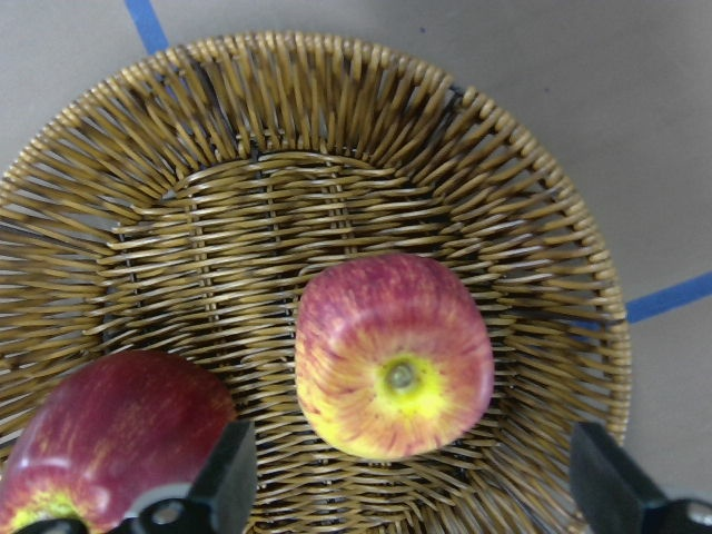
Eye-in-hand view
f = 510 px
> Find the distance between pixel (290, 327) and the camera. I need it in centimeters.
21.7 cm
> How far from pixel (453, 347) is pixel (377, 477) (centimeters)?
10.5 cm
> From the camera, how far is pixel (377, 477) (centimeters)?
23.0 cm
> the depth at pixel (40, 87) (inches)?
8.2 in
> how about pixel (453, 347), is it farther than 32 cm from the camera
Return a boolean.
false
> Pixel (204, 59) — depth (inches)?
7.0 in
